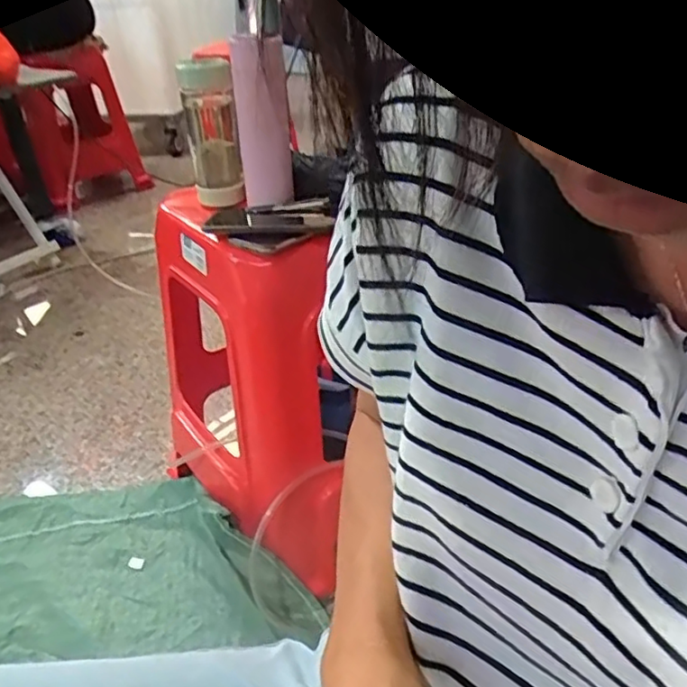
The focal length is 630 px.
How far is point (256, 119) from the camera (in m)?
0.713
